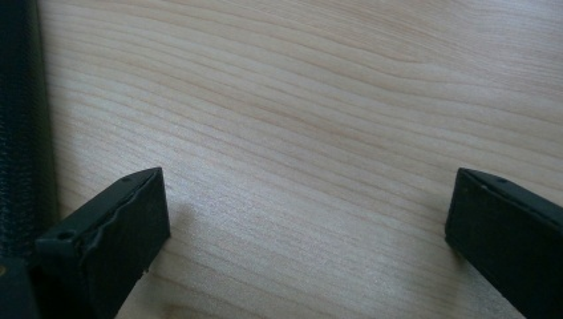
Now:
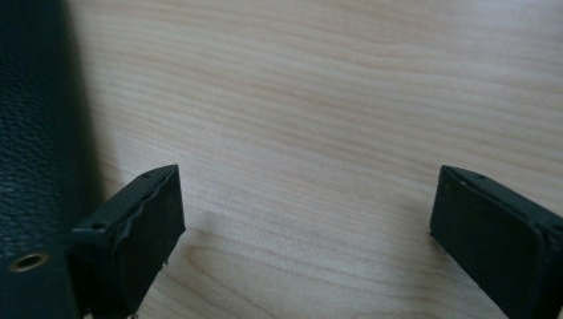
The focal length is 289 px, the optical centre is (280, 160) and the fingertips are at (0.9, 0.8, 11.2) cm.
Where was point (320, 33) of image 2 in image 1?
[334, 46]
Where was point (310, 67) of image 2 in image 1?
[320, 85]
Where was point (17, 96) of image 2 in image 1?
out of view
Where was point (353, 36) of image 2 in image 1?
[371, 51]
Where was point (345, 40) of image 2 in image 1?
[362, 55]
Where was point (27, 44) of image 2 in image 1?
out of view
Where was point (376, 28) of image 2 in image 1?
[397, 43]
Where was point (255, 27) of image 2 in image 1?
[260, 33]
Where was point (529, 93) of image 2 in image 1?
out of view
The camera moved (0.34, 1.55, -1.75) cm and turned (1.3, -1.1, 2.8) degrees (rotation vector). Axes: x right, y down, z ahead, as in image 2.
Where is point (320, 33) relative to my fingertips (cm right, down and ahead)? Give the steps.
Match in image 1: (334, 46)
Lens distortion: small
Without the rotation = (334, 46) rotated by (-1.3, 1.1, -2.8) degrees = (334, 51)
Parallax in y = 51 - 33 = 18 px
Pixels from centre = 51 - 160 = -109 px
Depth = (focal length × move down - pixels from centre × move ahead) / parallax = (289 × 1.55 - (-109) × (-1.75)) / 18 = (447.95 - 190.75) / 18 = 257.2 / 18 = 14.3 cm
Right of the camera = (x - centre x) × depth / focal length = (320 - 280) × 14.3 / 289 = 2.0 cm
Down from the camera = (y - centre y) × depth / focal length = (33 - 160) × 14.3 / 289 = -6.3 cm
From the fingertips = (right, down, depth) - fingertips = (2.0, -6.3, 14.3) - (0.9, 0.8, 11.2) = (1.1, -7.1, 3.1) cm
Is that point where the fingertips would close? no
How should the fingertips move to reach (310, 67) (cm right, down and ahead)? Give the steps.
Match in image 1: (320, 85)
Lens distortion: small
Without the rotation = (320, 85) rotated by (-1.3, 1.1, -2.8) degrees = (322, 90)
Parallax in y = 90 - 67 = 23 px
Pixels from centre = 90 - 160 = -70 px
Depth = (focal length × move down - pixels from centre × move ahead) / parallax = (289 × 1.55 - (-70) × (-1.75)) / 23 = (447.95 - 122.5) / 23 = 325.45 / 23 = 14.2 cm
Right of the camera = (x - centre x) × depth / focal length = (310 - 280) × 14.2 / 289 = 1.5 cm
Down from the camera = (y - centre y) × depth / focal length = (67 - 160) × 14.2 / 289 = -4.6 cm
From the fingertips = (right, down, depth) - fingertips = (1.5, -4.6, 14.2) - (0.9, 0.8, 11.2) = (0.6, -5.4, 3.0) cm
Is that point where the fingertips would close? no
